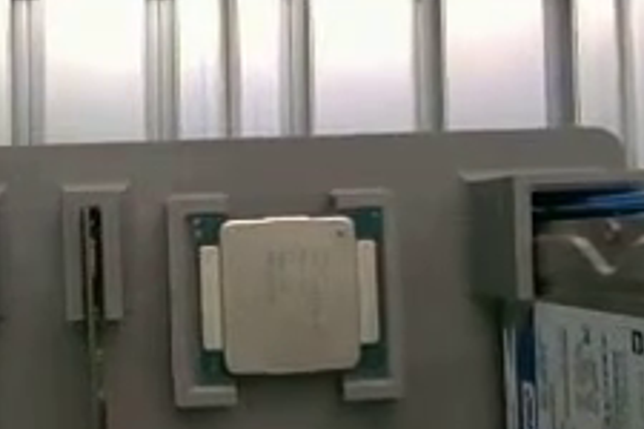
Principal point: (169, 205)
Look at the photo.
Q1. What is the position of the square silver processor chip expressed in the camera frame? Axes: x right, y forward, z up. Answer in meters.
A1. (0.033, 0.313, -0.018)

